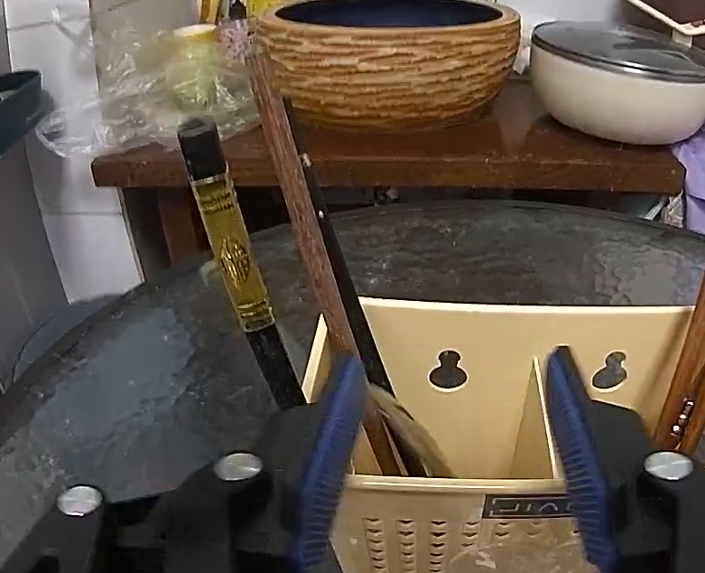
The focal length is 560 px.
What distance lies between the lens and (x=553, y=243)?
1.622ft

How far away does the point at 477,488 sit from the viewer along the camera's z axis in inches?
4.96

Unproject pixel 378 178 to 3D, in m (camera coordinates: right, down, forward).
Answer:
(0.031, -0.130, 0.661)

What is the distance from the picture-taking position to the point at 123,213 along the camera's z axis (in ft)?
2.64

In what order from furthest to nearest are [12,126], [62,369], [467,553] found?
[12,126] > [62,369] > [467,553]

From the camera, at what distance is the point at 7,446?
318 millimetres

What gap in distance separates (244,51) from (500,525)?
0.83m

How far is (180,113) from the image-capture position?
0.71m

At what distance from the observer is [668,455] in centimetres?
7.5

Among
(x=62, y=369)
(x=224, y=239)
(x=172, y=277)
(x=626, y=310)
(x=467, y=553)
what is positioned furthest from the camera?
(x=172, y=277)

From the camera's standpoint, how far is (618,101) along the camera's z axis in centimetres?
60.4

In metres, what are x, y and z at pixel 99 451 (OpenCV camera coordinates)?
(-0.166, 0.108, 0.323)

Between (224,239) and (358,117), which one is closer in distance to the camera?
(224,239)

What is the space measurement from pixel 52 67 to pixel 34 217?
9.90 inches

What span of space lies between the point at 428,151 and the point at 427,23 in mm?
356

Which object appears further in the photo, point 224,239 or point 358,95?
point 358,95

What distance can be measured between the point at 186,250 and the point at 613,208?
0.60 m

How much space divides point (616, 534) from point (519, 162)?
621 millimetres

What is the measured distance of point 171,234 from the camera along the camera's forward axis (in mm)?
769

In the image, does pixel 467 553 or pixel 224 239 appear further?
pixel 467 553

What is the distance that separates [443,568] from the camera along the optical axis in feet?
0.53

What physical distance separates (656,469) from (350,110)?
25.71 inches

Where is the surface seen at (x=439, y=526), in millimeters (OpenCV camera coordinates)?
(21, 66, 140)
